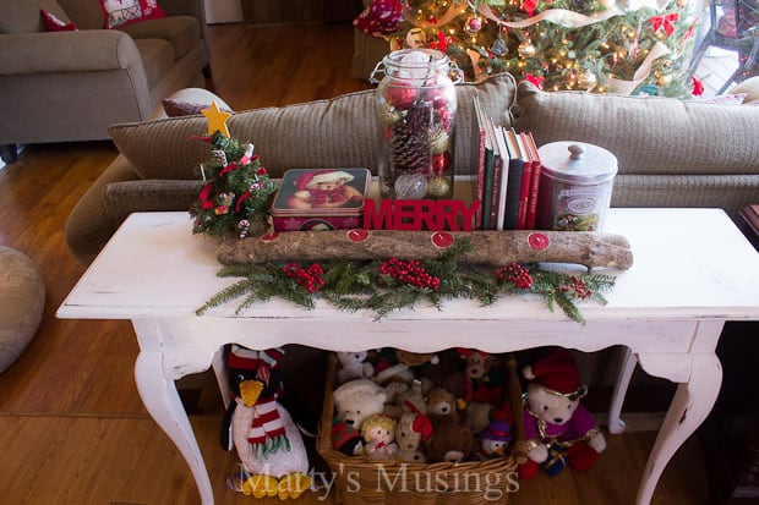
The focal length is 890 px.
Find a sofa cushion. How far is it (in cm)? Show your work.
Pixel: (296, 132)
Opposite edges: (120, 151), (506, 110)
Size in the image = sqrt((506 - 120)**2 + (151 - 110)**2) = 388 px
Real size ~ 86.6 cm
Distance from the camera = focal length * real size / size in the image = 890 * 86.6 / 388 = 198.6 cm
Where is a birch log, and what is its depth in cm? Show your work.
Pixel: (433, 245)
Opposite edges: (220, 245), (628, 248)
Size in the image = sqrt((628 - 220)**2 + (248 - 245)**2) = 408 px
Real size ~ 77.1 cm
Distance from the camera = focal length * real size / size in the image = 890 * 77.1 / 408 = 168.2 cm
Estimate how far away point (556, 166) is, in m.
1.682
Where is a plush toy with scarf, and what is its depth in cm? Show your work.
Pixel: (263, 427)
Opposite edges: (244, 347), (280, 498)
Size in the image = sqrt((280 - 244)**2 + (498 - 347)**2) = 155 px
Real size ~ 36.4 cm
Distance from the camera = focal length * real size / size in the image = 890 * 36.4 / 155 = 209.0 cm
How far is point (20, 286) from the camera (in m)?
2.631
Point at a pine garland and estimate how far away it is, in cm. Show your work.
Pixel: (405, 285)
Opposite edges: (196, 311), (611, 285)
Size in the image = sqrt((611 - 196)**2 + (311 - 285)**2) = 416 px
Real size ~ 77.2 cm
Distance from the camera = focal length * real size / size in the image = 890 * 77.2 / 416 = 165.2 cm
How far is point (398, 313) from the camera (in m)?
1.620
